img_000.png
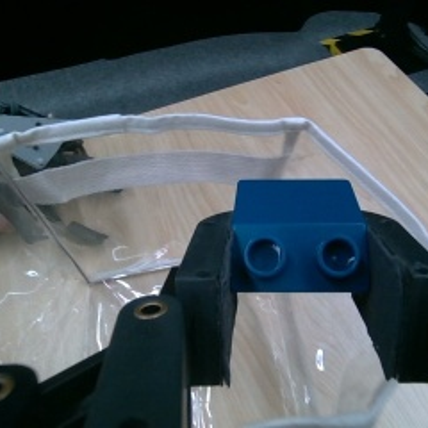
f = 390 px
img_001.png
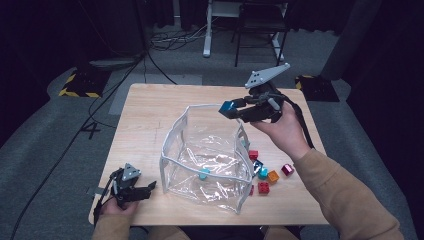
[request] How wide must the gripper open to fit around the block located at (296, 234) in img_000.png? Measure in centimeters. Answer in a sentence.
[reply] The true width of the block located at (296, 234) in img_000.png is 3.2 centimeters.
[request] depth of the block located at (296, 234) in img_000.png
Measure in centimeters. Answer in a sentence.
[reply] The distance between the lens and the block located at (296, 234) in img_000.png is 9.0 centimeters.
